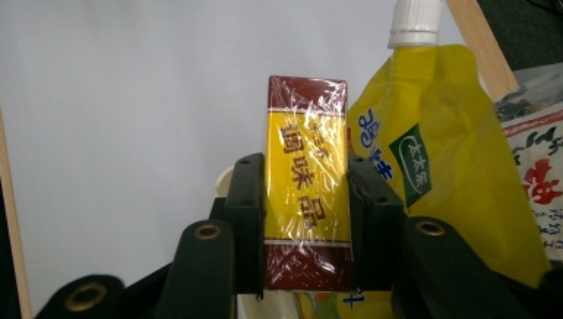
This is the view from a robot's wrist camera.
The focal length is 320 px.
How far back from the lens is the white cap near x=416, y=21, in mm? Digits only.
136

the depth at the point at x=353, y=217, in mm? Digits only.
86

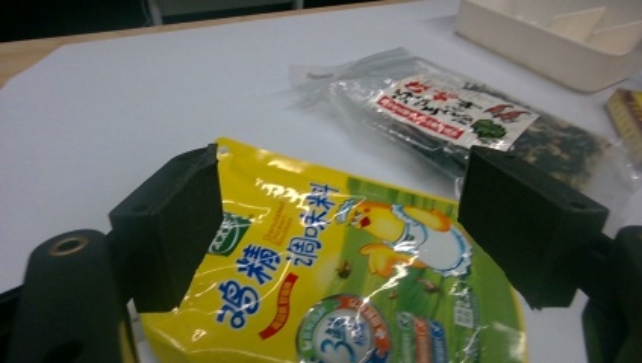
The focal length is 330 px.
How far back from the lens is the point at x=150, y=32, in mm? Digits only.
411

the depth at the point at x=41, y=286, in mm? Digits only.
54

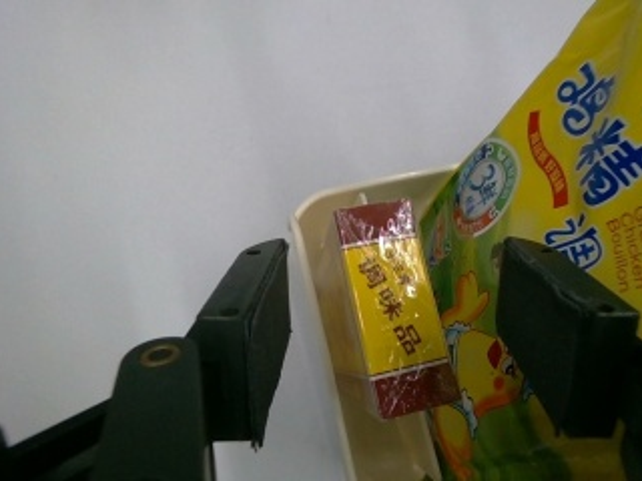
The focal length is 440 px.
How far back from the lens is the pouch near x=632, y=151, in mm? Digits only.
104

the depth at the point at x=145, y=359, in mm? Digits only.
66

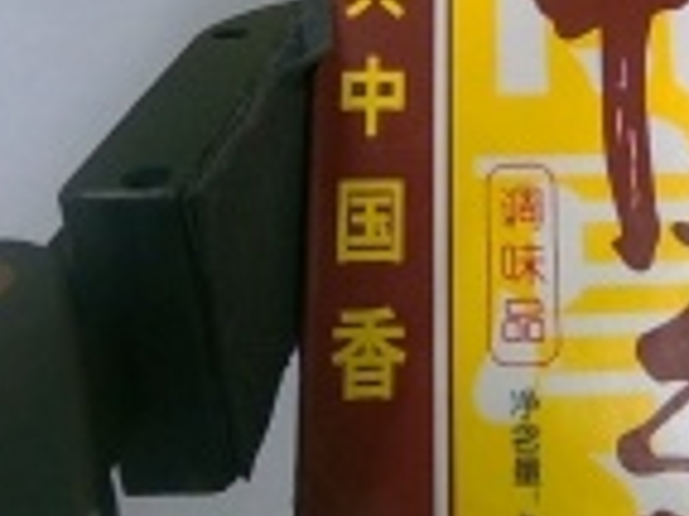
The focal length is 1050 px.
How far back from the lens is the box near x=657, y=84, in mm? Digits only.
80

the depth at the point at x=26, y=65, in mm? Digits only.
208

